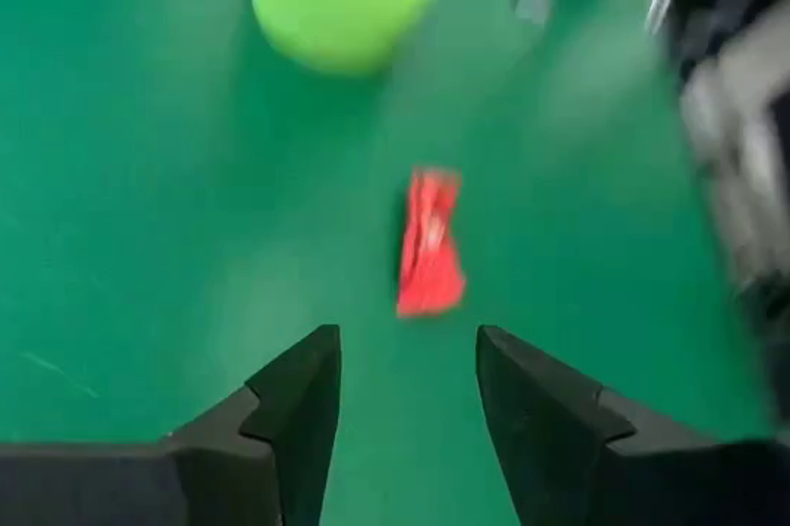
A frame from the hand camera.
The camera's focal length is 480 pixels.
Input: Would you say the red candy at <429, 263> is wider than 0.59 in?
[A] No
[B] Yes
Output: B
Input: which way does the lime bucket at <337, 24> move in the image to get to the red candy at <429, 263>, up or down?
[A] down
[B] up
Output: A
